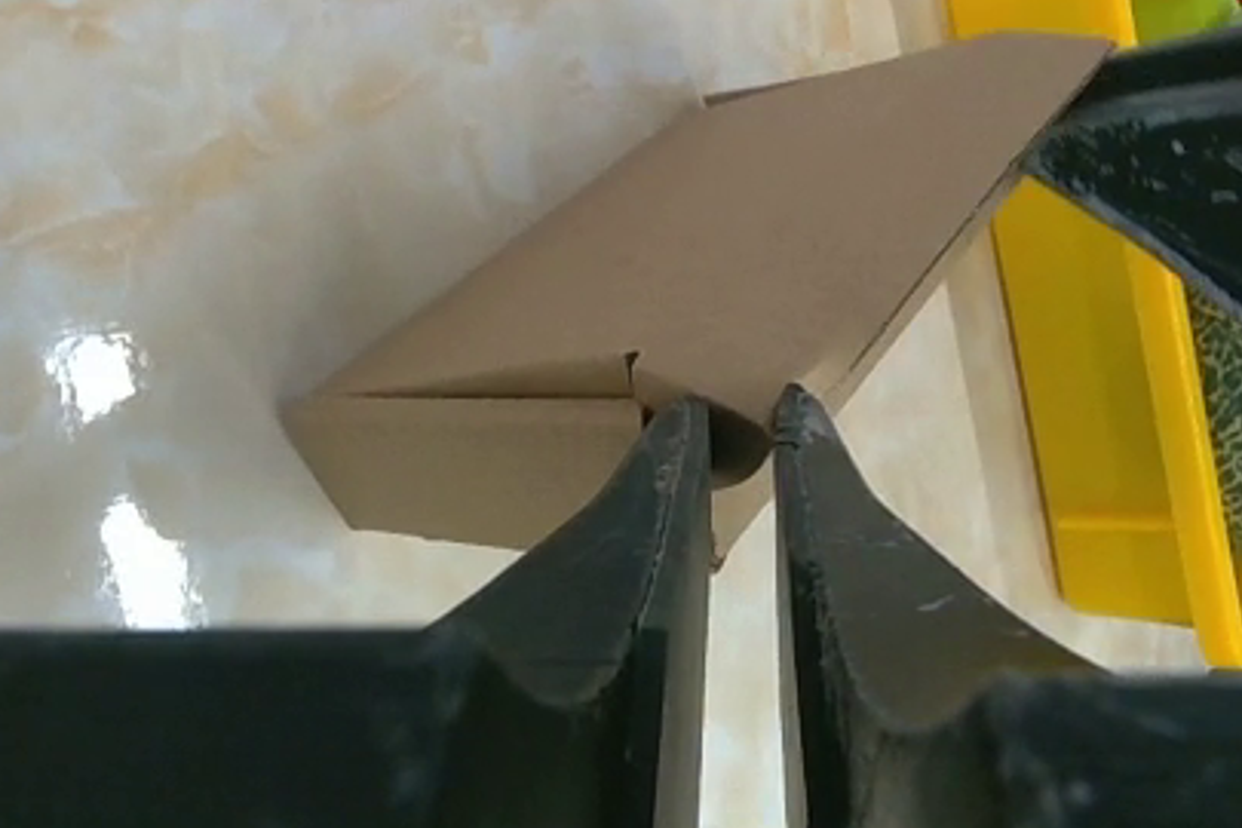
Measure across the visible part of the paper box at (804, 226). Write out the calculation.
Physical size ≈ 14.9 cm
Edges: (399, 532), (1055, 38)
Apparent size = √((1055 - 399)² + (532 - 38)²) = 821 px
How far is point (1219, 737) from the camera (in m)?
0.032
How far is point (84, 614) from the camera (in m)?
0.175
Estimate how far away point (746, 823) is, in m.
0.277
